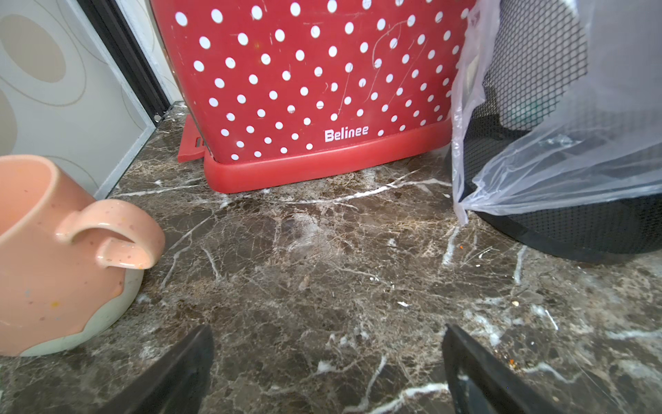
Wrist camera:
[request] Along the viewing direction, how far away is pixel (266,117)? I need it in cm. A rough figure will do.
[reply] 19
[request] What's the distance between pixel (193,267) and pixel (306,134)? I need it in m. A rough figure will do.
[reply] 0.14
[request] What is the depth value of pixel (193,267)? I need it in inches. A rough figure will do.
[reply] 8
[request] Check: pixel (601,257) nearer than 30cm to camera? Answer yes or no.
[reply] yes
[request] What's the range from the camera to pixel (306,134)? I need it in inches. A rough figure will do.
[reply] 8
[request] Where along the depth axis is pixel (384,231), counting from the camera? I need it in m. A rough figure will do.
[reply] 0.21
